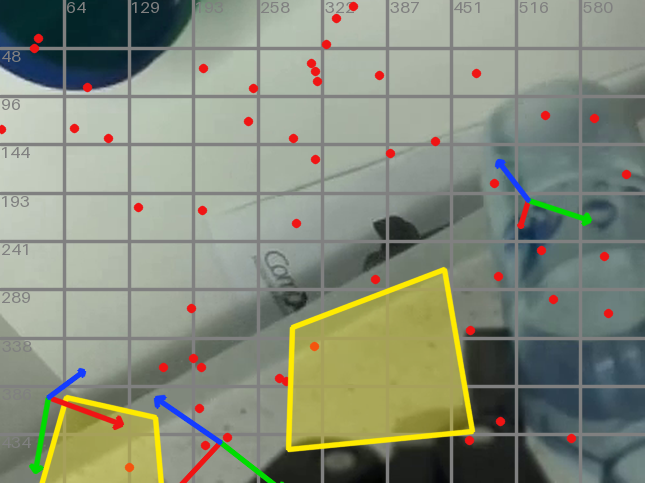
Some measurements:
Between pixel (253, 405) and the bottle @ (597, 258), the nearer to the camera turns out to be the bottle @ (597, 258).
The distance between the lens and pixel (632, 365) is 13.8 cm.
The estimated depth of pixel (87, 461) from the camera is 29.7 cm.
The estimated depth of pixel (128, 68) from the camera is 31.7 cm.
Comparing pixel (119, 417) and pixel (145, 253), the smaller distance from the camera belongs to pixel (119, 417).
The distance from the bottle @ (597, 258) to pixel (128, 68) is 20.4 cm.
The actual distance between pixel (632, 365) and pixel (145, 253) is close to 33.9 cm.
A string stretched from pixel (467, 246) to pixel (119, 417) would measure 13.2 cm.
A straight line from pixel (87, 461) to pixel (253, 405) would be 5.8 cm long.
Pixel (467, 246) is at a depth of 25.8 cm.
